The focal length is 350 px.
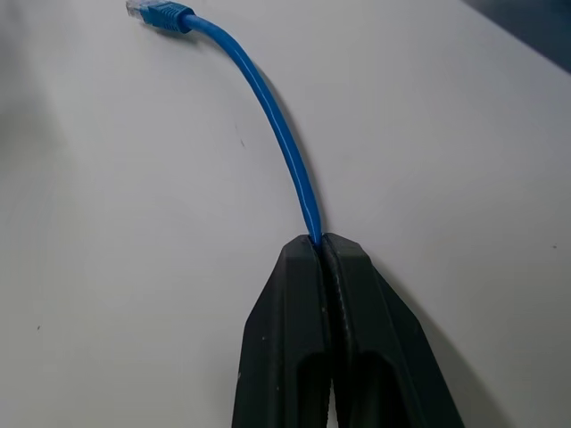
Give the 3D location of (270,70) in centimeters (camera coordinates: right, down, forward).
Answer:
(-0.5, -5.7, 14.1)

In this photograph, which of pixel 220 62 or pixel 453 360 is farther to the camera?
pixel 220 62

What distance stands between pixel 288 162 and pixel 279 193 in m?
0.011

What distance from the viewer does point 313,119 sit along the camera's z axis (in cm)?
12.8

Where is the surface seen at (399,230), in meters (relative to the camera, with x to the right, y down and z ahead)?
(0.035, 0.005, 0.108)

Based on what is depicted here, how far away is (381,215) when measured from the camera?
11.0 cm

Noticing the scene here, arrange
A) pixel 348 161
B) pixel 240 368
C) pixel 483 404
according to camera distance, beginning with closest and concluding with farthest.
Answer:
pixel 240 368, pixel 483 404, pixel 348 161

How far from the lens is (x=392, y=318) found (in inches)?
2.57

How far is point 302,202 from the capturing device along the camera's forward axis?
111 millimetres

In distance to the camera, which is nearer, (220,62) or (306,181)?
(306,181)

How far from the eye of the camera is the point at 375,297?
0.067 meters

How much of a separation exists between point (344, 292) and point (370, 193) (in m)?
0.052

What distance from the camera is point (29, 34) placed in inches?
7.78

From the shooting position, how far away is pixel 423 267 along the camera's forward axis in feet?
0.338

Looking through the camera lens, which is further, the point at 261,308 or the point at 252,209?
the point at 252,209

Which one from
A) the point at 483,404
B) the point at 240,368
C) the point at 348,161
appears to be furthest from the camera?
the point at 348,161

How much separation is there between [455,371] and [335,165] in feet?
0.229

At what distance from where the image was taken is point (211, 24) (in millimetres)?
146

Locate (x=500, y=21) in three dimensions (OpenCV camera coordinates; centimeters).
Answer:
(7.9, -7.0, 12.7)

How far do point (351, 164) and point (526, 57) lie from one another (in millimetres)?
71

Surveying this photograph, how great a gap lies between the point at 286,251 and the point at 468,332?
5.6cm

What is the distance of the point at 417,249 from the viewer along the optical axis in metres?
0.105
